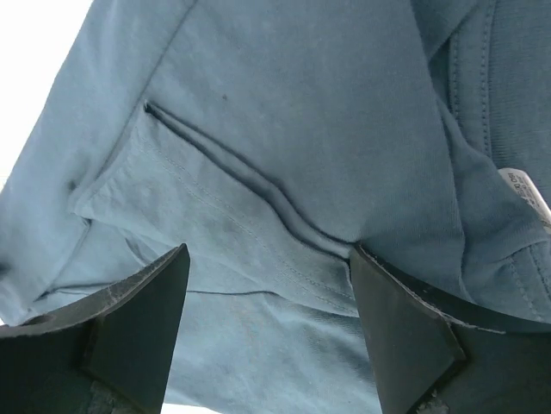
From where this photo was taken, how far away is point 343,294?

About 15.7 centimeters.

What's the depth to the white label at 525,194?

About 11.2 centimeters.

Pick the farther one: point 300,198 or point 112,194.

Point 112,194.

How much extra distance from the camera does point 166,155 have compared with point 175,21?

About 2.4 centimeters.

